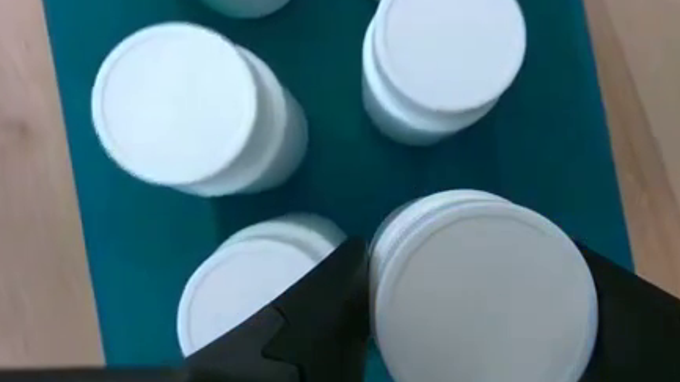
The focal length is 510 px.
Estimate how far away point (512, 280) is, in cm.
7.8
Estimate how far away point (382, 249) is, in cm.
9.2
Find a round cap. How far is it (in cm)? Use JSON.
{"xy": [176, 91], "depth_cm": 10.9}
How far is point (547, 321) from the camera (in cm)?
7.8
